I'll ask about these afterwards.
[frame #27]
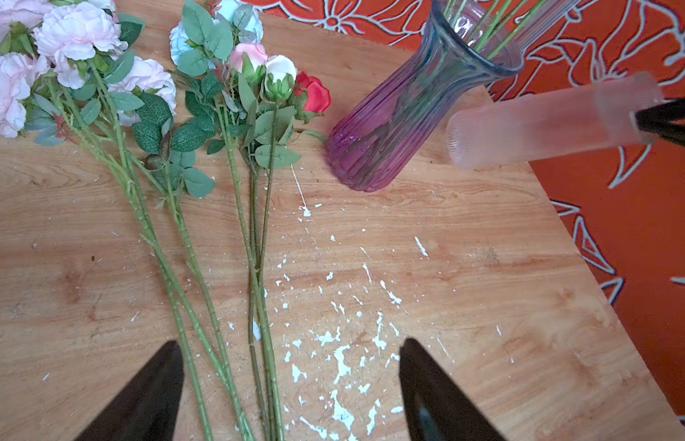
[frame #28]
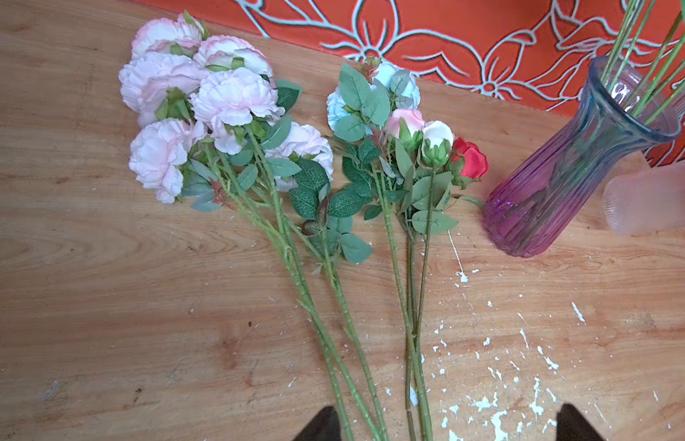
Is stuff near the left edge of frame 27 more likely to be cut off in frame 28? No
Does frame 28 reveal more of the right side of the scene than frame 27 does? No
